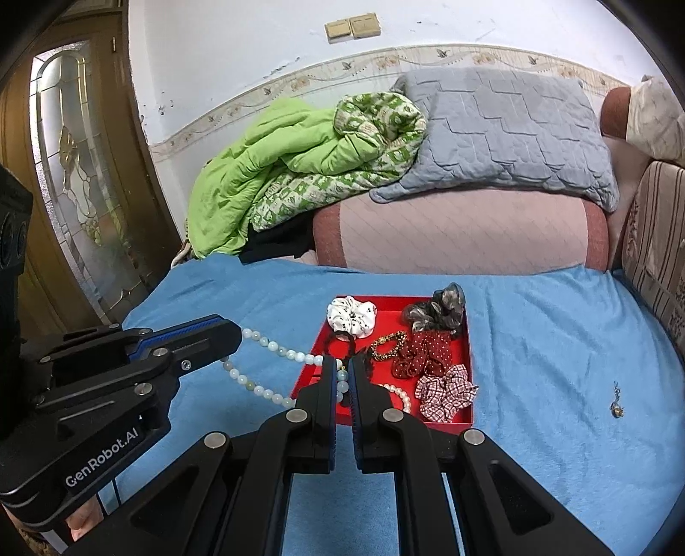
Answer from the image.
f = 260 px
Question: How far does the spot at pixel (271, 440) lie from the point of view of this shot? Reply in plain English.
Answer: I'd say 66 millimeters.

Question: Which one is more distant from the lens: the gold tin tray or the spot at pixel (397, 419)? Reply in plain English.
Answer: I don't see a gold tin tray.

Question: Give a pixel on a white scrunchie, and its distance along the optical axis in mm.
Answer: (352, 315), 439 millimeters

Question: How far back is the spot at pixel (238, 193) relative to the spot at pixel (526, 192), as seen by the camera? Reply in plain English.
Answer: 239 millimeters, approximately.

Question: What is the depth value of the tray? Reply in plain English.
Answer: 344 millimeters or so.

